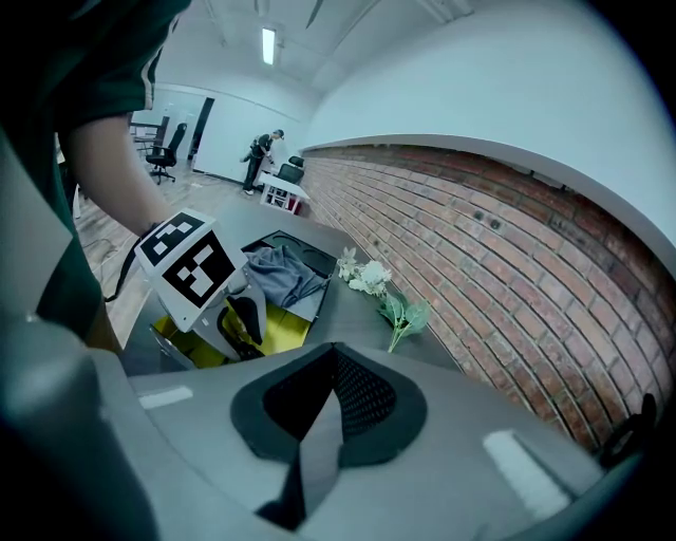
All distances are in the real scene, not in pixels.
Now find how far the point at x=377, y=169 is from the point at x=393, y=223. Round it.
approximately 19 inches
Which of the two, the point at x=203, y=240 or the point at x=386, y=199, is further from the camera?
the point at x=386, y=199
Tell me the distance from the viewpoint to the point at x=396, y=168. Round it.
approximately 33 inches
